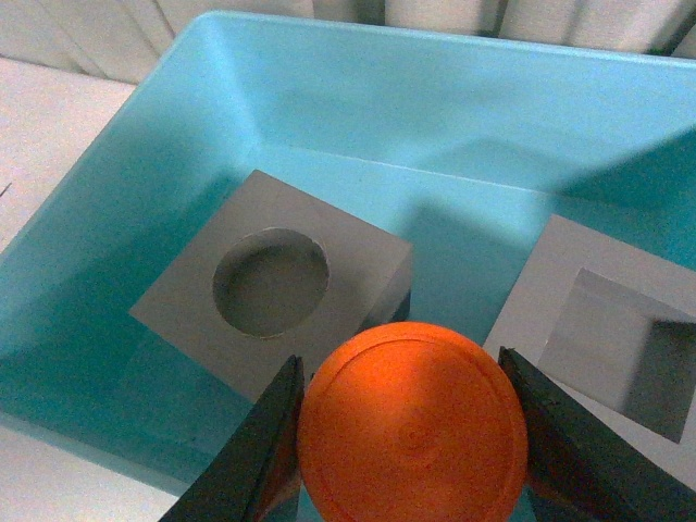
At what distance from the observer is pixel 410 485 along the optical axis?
82mm

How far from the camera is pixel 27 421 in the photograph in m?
0.145

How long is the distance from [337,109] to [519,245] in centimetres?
14.8

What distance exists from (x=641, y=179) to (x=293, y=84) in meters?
0.223

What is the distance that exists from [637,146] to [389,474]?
245mm

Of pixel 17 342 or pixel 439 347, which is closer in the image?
pixel 439 347

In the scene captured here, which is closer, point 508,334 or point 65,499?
point 508,334

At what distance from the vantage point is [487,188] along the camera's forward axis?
0.297 m

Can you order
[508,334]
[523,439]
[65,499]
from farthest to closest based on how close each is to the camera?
[65,499] → [508,334] → [523,439]

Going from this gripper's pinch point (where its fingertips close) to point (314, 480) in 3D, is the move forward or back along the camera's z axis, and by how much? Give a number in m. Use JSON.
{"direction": "back", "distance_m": 0.019}

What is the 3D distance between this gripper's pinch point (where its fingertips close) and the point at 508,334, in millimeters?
85

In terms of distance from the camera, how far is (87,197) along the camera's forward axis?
0.210 m

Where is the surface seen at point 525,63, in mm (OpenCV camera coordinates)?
(91, -105, 222)

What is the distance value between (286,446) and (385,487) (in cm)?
2.1

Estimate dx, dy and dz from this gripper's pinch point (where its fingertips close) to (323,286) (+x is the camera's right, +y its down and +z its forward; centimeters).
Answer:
(-1.9, -1.4, 8.9)

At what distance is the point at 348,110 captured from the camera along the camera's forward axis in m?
0.285

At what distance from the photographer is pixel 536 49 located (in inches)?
8.48

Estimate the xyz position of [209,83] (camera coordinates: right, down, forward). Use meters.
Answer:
(-0.089, -0.116, 0.274)

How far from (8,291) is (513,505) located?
0.205m

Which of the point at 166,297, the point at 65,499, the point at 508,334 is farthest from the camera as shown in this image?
the point at 65,499

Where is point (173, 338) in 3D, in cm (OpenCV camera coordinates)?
(-7.2, 3.0, 17.7)

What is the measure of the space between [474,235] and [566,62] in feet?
0.357

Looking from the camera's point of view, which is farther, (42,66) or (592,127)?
(42,66)

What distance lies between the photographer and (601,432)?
71 millimetres

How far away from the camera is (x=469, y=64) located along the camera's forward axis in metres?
0.232

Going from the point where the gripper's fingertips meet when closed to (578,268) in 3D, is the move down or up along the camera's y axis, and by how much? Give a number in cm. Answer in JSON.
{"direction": "up", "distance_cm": 2.2}

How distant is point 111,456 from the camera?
137 mm
